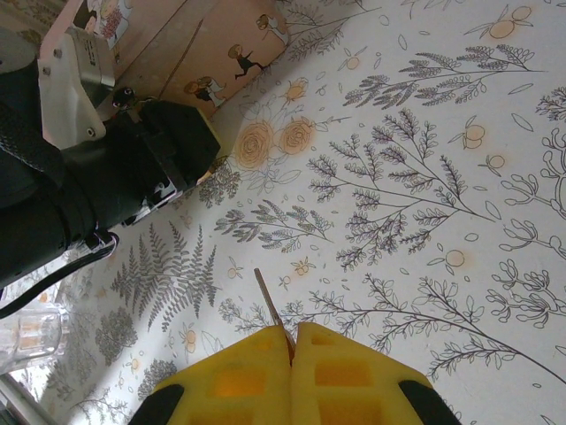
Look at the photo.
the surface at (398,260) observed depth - 19.9 cm.
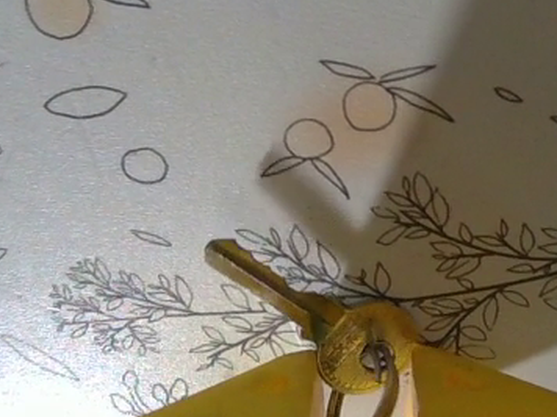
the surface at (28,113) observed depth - 8.5 cm.
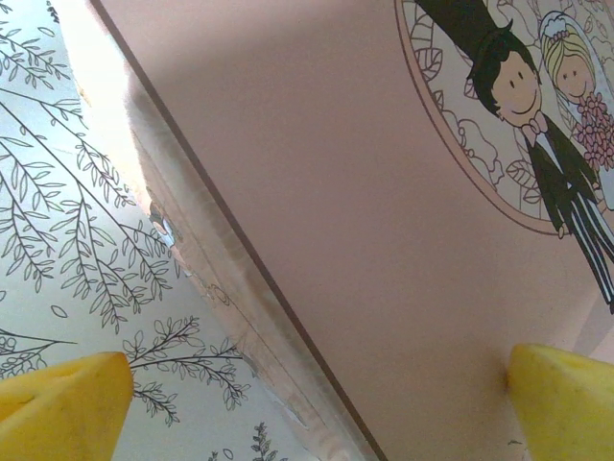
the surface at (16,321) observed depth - 11.8 cm.
